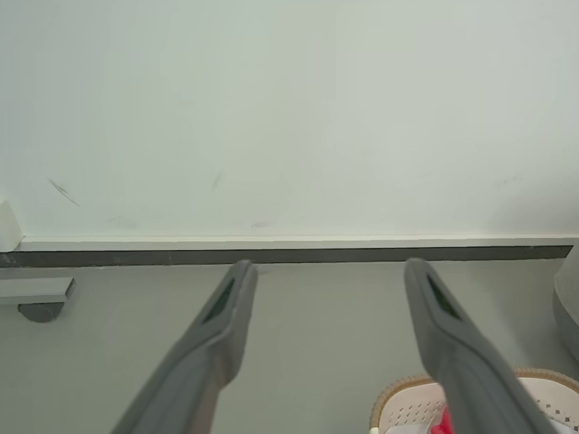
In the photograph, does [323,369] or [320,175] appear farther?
[320,175]

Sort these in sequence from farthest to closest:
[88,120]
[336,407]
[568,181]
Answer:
[568,181]
[88,120]
[336,407]

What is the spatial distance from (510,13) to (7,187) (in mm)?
893

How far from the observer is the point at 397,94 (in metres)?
0.616

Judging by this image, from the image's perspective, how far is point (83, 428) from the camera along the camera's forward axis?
516mm

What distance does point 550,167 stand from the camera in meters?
0.700

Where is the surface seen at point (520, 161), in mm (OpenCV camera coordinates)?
(457, -111, 691)

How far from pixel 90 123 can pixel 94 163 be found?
0.237ft

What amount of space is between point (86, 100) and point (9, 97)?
0.115 meters

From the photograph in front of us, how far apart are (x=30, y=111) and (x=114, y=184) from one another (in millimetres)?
164

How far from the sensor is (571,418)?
0.412 m

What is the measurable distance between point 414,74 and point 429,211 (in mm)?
284

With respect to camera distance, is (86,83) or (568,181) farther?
(568,181)

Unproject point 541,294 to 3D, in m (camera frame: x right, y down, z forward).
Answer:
(0.552, 0.168, 0.741)

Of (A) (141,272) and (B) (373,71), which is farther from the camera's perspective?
(A) (141,272)

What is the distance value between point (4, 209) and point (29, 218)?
0.144 feet

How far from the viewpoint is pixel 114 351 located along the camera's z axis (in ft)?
2.048

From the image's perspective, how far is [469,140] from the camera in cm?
66.5

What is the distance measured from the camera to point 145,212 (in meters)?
0.730

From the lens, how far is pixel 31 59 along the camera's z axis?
0.574m

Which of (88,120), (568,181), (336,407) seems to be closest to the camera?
(336,407)

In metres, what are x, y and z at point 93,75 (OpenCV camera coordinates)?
(-0.296, -0.214, 0.590)

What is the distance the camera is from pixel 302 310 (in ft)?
2.307
